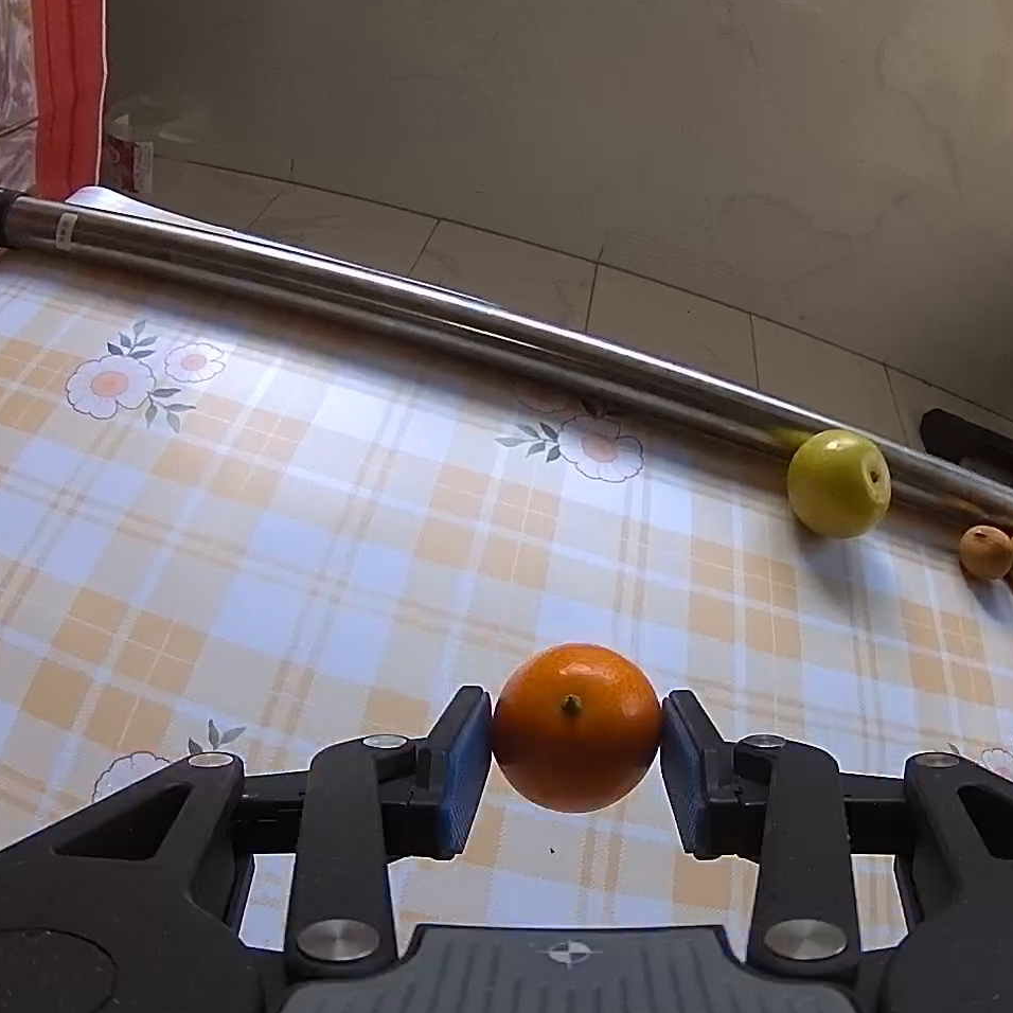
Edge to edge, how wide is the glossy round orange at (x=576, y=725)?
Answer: 2.8 cm.
